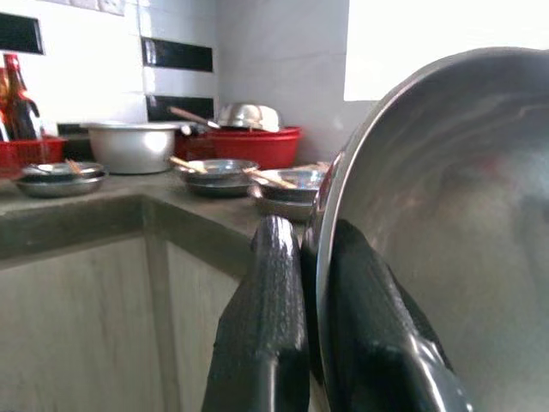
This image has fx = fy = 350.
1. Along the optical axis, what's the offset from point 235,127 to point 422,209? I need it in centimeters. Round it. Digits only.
-78
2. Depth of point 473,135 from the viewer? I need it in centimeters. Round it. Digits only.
13
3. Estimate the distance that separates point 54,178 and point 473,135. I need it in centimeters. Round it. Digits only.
66
